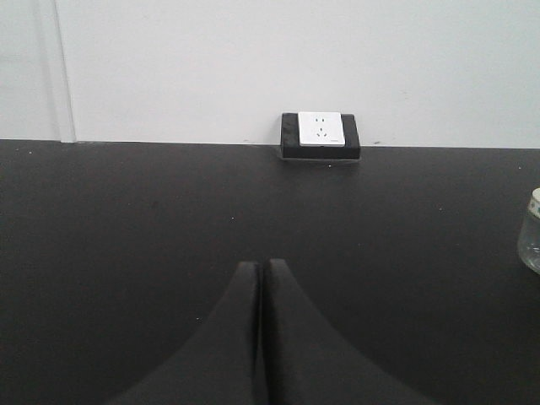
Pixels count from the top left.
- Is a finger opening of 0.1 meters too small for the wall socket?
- No.
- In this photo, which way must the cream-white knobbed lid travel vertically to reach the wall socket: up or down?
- Up.
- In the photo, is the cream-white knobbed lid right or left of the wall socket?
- Right.
